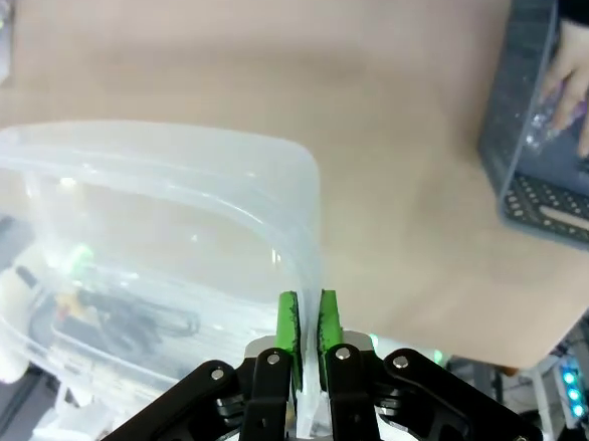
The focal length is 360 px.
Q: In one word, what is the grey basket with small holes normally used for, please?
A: Storage
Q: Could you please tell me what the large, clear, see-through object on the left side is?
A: It is a clear plastic container.
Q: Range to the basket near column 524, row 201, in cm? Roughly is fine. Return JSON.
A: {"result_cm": 31}
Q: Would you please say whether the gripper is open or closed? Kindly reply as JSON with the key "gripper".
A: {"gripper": "closed"}
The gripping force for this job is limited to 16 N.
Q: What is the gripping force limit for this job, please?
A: 16 N
